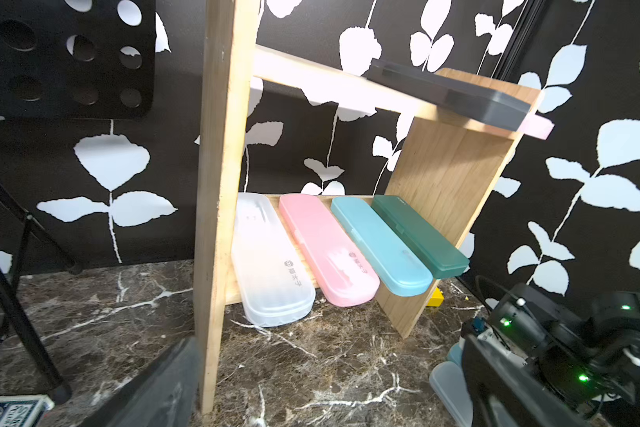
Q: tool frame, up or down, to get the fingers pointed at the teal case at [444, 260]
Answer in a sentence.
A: You'd move down.
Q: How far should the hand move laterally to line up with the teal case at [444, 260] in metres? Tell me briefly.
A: Something like 0.166 m to the right.
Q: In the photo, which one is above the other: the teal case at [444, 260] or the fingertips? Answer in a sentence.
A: In the photo, the teal case at [444, 260] is above the fingertips.
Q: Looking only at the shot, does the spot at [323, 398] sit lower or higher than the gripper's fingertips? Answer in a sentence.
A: The spot at [323, 398] is lower in the shot.
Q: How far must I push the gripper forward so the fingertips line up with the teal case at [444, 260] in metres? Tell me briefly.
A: 0.255 m.
